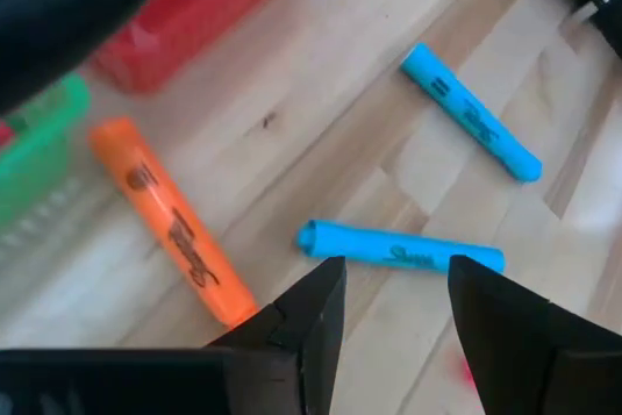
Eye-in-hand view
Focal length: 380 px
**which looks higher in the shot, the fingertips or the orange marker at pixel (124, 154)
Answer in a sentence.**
In the shot, the orange marker at pixel (124, 154) appears higher than the fingertips.

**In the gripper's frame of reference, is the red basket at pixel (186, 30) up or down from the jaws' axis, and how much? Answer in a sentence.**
The up/down move of the end effector in its own frame that lines it up with the red basket at pixel (186, 30) is 7.3 cm up.

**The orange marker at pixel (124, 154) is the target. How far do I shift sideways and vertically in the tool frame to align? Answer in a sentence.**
Aligning the claw with the orange marker at pixel (124, 154) in gripper coordinates takes 10.4 cm to the left and 2.6 cm up.

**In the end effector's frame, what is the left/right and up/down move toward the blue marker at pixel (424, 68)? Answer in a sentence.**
To line the gripper up with the blue marker at pixel (424, 68) in its own frame, it should move 2.5 cm to the right and 5.8 cm up.

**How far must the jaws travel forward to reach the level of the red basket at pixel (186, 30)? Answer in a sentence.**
Along the tool axis, the red basket at pixel (186, 30) sits beyond the tool tip by 8.4 cm.

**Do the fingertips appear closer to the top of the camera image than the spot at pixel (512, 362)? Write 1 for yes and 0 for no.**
1.

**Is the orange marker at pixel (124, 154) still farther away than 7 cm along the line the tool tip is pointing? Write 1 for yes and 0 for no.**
0

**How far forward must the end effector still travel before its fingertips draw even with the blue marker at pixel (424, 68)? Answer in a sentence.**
Measured along the approach axis, the fingertips are short of the blue marker at pixel (424, 68) by 15.1 cm.

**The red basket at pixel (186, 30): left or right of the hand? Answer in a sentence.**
To reach the red basket at pixel (186, 30), the hand has to go left.

